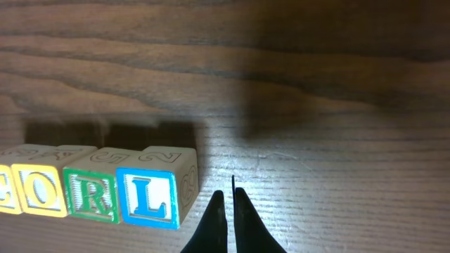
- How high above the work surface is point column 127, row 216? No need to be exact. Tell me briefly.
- Its height is 0.03 m.
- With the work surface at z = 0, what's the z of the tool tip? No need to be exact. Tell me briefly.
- The drop is 0.03 m.
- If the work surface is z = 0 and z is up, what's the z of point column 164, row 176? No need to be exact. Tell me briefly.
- It's 0.03 m up.
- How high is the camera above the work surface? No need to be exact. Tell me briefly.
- The camera is at 0.12 m.
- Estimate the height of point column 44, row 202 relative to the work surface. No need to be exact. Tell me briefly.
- Its height is 0.03 m.
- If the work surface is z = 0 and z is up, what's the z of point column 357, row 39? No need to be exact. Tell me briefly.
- It's 0.00 m up.
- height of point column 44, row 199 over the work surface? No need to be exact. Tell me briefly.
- Its height is 0.03 m.
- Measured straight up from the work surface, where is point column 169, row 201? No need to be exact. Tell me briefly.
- It's 0.03 m up.
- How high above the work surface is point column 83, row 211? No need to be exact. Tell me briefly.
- Its height is 0.03 m.
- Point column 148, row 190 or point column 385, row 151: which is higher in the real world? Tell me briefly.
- Point column 148, row 190 is higher.
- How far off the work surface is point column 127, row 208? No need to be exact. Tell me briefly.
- It's 0.03 m up.
